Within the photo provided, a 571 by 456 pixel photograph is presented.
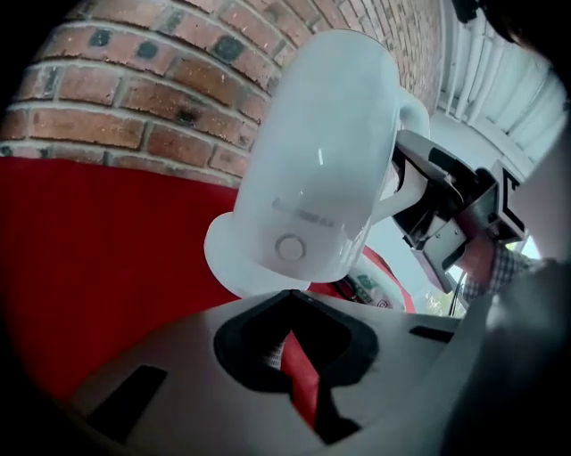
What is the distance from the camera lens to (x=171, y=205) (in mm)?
143

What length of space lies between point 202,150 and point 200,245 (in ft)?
0.59

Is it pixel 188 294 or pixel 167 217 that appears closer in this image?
pixel 188 294

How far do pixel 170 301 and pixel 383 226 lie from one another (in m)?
1.70

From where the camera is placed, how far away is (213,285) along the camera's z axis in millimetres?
106

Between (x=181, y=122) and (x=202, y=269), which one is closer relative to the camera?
(x=202, y=269)

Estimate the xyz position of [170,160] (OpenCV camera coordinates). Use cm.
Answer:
(-19.8, -11.2, 17.4)

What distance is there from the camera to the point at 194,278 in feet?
0.33

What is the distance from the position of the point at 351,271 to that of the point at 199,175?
1.109 feet

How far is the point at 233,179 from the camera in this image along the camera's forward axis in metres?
0.28

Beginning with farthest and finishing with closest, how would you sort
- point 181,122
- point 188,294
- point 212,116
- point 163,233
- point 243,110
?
point 243,110
point 212,116
point 181,122
point 163,233
point 188,294

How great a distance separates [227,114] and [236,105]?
2.2 centimetres

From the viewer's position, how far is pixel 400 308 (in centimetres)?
18.1

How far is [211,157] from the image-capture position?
0.22 metres

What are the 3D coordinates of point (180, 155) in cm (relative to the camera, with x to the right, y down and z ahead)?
(-18.2, -12.2, 18.0)

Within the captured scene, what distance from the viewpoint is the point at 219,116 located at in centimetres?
17.5

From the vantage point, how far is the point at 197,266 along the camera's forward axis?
110mm

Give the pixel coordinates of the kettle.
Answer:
(321, 170)
